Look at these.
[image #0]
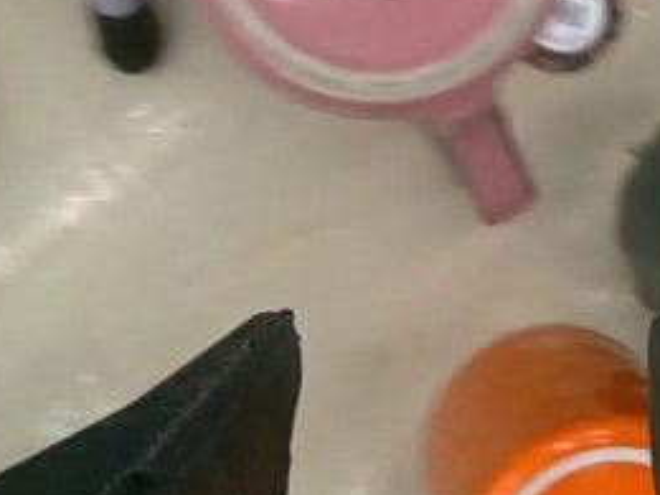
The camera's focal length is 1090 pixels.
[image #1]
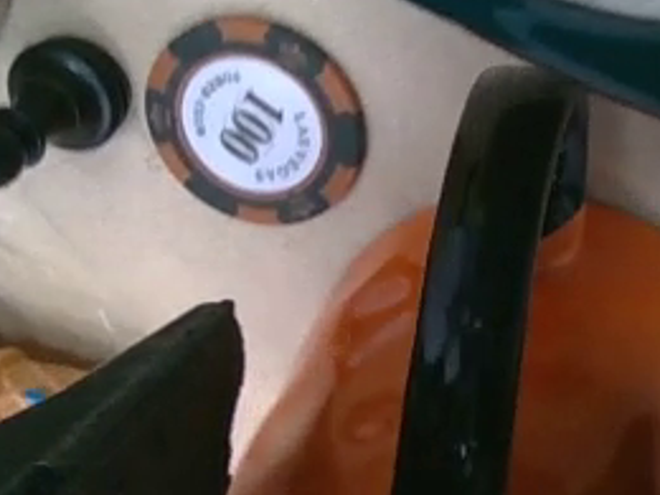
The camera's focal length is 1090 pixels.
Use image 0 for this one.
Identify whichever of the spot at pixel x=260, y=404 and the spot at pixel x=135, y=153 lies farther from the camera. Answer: spot at pixel x=135, y=153
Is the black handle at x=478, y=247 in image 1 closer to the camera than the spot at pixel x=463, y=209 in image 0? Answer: Yep.
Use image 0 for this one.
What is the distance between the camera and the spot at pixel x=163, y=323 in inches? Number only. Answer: 14.2
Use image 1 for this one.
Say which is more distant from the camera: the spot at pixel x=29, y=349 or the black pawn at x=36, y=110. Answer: spot at pixel x=29, y=349
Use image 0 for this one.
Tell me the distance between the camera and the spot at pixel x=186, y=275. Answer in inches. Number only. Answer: 14.1
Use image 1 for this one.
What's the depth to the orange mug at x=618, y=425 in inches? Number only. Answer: 5.5
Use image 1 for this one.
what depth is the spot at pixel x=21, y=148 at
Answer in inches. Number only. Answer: 7.3
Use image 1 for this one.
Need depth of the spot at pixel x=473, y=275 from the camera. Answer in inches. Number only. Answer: 4.4
